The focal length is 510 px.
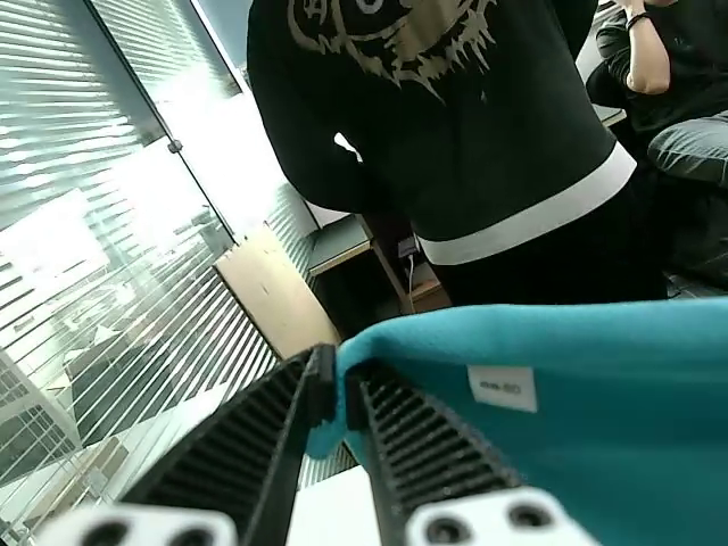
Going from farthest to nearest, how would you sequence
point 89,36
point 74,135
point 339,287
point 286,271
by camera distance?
point 339,287, point 286,271, point 89,36, point 74,135

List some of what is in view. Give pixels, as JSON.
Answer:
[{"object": "white tag", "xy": [501, 388]}]

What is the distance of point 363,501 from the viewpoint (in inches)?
23.97

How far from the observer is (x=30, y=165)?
112.8cm

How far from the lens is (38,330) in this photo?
39.12 inches

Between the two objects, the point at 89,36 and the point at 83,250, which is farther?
the point at 89,36

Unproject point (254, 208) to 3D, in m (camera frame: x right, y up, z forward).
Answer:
(-0.480, 0.281, 2.250)

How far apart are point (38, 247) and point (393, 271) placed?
5.226 ft

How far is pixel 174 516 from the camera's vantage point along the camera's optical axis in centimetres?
7.1

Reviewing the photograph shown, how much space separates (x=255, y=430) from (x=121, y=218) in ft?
4.661

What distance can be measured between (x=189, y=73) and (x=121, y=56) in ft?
1.647

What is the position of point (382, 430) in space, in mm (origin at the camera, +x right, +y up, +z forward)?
(4, -30, 98)

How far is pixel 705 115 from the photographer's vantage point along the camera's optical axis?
1.670 meters

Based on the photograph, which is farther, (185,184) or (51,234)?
(185,184)

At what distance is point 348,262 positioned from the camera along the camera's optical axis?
274.8cm

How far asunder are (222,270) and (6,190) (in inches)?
30.51

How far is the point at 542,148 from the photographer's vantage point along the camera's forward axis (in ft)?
2.365

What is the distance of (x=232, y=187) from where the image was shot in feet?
6.983
